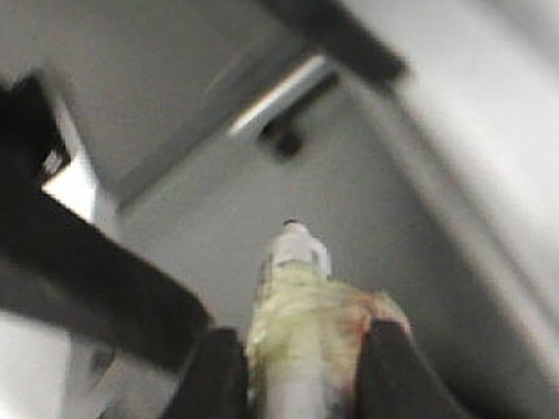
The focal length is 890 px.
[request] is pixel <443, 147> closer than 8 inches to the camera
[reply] no
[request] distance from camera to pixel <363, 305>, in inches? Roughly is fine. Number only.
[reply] 5
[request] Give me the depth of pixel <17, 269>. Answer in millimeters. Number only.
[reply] 148
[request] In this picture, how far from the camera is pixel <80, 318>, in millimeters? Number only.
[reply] 157
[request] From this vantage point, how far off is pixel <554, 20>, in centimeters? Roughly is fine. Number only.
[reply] 22
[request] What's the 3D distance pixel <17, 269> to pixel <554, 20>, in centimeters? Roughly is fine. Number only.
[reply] 14
